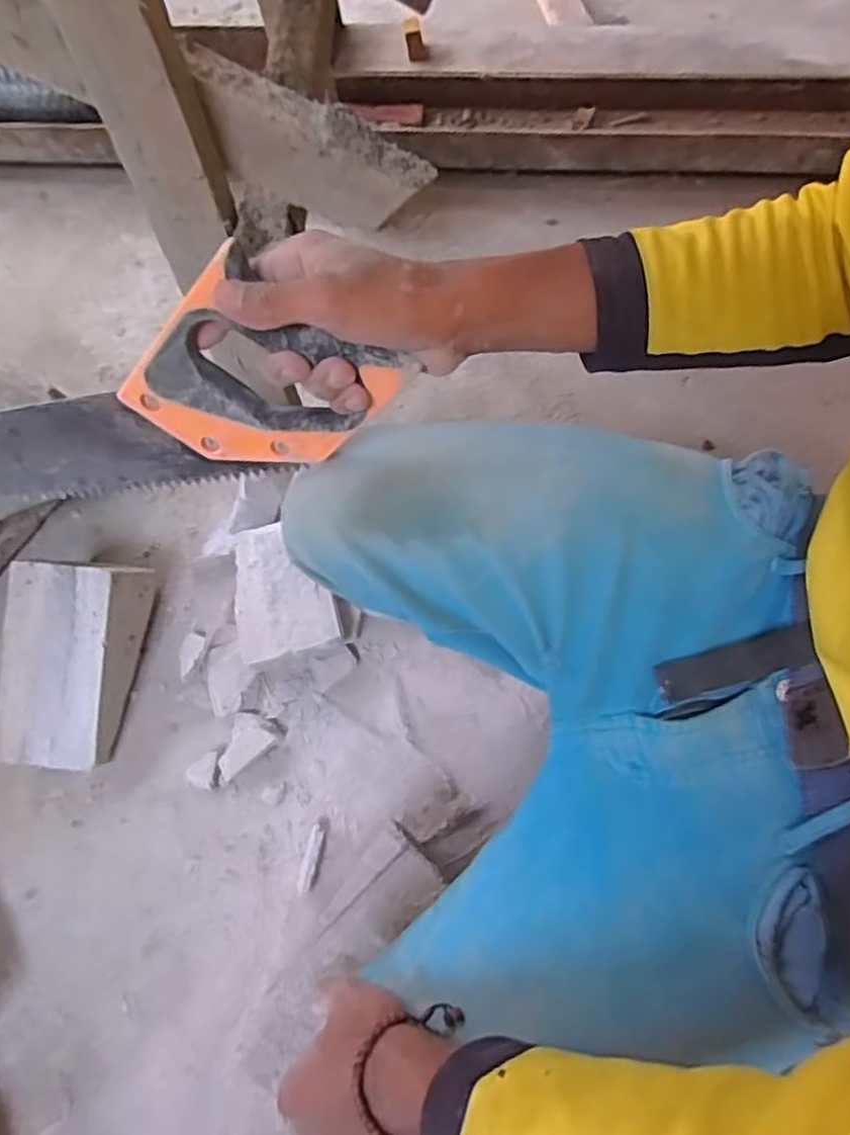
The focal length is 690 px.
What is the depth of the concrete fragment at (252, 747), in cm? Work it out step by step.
Opposite edges: (218, 782), (280, 732)
Actual span: about 8.0 cm
Apparent span = sqrt((280 - 218)^2 + (782 - 732)^2) = 80 px
Depth = focal length * actual span / apparent span = 690 * 8.0 / 80 = 69.0 cm
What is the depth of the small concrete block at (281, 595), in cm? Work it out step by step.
Opposite edges: (277, 523), (277, 660)
Actual span: about 14.6 cm
Apparent span = 660 - 523 = 137 px
Depth = focal length * actual span / apparent span = 690 * 14.6 / 137 = 73.5 cm
